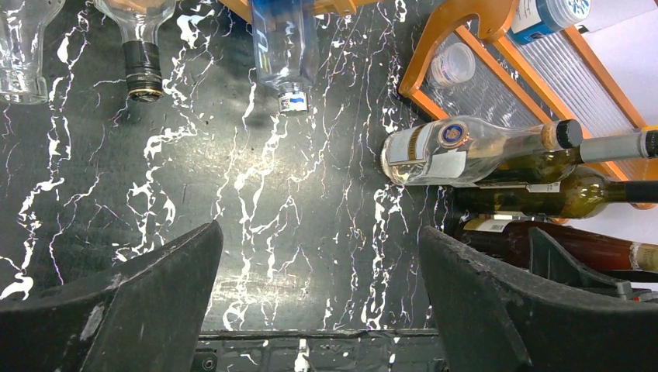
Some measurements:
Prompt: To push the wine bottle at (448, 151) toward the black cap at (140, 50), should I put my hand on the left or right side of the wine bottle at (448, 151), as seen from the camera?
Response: right

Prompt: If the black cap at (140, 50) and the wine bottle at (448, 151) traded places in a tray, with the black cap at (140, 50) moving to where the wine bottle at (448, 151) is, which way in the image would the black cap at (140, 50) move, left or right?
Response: right

